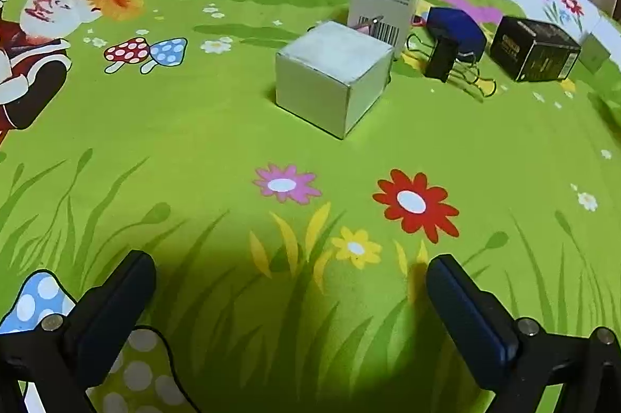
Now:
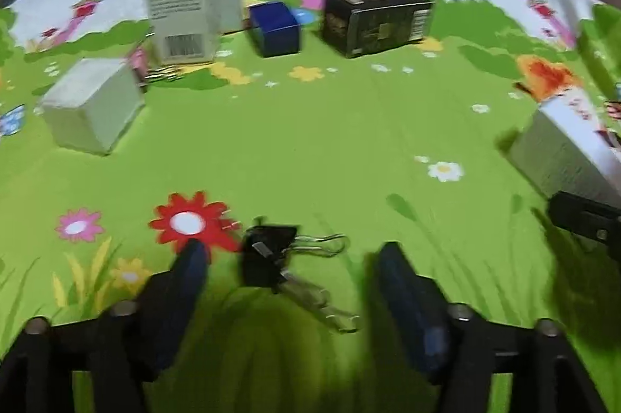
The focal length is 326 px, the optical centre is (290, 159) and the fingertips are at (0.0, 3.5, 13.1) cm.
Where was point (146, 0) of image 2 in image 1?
out of view
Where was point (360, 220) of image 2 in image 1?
[538, 226]
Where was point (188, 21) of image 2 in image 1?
[390, 10]
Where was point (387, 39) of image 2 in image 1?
[544, 72]
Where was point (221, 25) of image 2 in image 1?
[410, 19]
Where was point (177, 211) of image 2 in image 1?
[401, 188]
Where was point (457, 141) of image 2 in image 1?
[593, 178]
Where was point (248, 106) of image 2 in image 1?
[448, 105]
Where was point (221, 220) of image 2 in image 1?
[442, 205]
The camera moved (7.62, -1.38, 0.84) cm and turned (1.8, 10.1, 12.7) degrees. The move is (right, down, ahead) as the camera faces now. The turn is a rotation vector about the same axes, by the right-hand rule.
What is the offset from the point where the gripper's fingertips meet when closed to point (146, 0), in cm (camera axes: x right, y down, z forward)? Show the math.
Match in image 1: out of view, so can't triangulate
Depth ≈ 17.3 cm
Right of the camera ≈ -9.1 cm
Down from the camera ≈ -10.0 cm
From the fingertips = (right, down, depth) − fingertips = (-9.1, -10.0, 17.3) − (0.0, 3.5, 13.1) = (-9.1, -13.5, 4.2) cm
Is that point where the fingertips would close? no
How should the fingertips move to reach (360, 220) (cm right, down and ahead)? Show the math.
Match in image 1: (538, 226)
Lens distortion: too large to triangulate
Depth ≈ 13.7 cm
Right of the camera = (x − centre x) × depth ÷ focal length = (360 − 290) × 13.7 ÷ 326 = 2.9 cm
Down from the camera = (y − centre y) × depth ÷ focal length = (220 − 159) × 13.7 ÷ 326 = 2.6 cm
From the fingertips = (right, down, depth) − fingertips = (2.9, 2.6, 13.7) − (0.0, 3.5, 13.1) = (2.9, -0.9, 0.6) cm
Is that point where the fingertips would close? maybe
